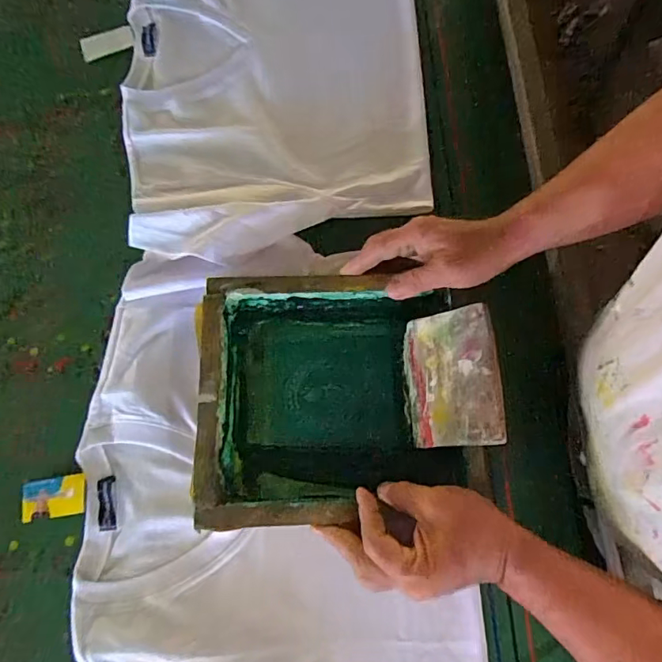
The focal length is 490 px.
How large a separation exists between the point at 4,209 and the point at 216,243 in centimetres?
28.6

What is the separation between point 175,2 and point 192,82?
12.3 centimetres

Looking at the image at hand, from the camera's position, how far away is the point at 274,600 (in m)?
0.47

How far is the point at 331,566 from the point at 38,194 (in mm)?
546

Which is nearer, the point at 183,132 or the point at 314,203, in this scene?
the point at 314,203

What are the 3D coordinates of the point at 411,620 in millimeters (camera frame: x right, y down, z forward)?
(77, 270, 453)

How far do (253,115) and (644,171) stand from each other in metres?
0.44

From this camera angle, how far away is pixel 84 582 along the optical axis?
493 millimetres

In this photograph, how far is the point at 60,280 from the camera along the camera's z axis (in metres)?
0.60

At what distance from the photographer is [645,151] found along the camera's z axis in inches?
15.59

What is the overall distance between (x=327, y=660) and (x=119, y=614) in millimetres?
199

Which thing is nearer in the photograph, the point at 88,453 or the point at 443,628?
the point at 443,628

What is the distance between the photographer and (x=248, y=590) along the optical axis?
0.47 m

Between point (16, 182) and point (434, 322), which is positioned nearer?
point (434, 322)

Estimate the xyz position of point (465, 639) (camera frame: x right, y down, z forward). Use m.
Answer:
(0.125, 0.282, 0.440)

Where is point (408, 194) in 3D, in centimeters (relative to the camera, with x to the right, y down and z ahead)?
(9.1, -15.7, 56.1)

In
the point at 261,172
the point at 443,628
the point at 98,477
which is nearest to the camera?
the point at 443,628

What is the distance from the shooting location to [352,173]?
57.9 cm

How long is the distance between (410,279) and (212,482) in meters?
0.26

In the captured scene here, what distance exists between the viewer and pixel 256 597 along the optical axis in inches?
18.64

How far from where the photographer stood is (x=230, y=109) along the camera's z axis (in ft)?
2.03

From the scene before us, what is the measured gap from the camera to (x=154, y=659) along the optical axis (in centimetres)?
46.2

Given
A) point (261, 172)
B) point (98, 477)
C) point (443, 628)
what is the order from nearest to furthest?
point (443, 628)
point (98, 477)
point (261, 172)
